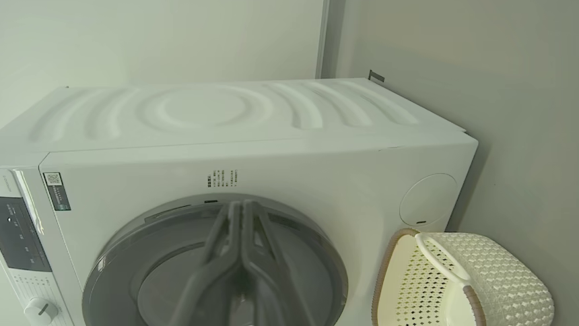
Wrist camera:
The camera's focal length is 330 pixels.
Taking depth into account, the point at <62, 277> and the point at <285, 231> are 0.369 m apart.
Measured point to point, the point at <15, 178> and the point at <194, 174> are 0.241 m apart.
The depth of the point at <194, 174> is 0.461 m.
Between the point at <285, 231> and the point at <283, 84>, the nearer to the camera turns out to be the point at <285, 231>.
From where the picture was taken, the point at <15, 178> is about 0.395 m away.
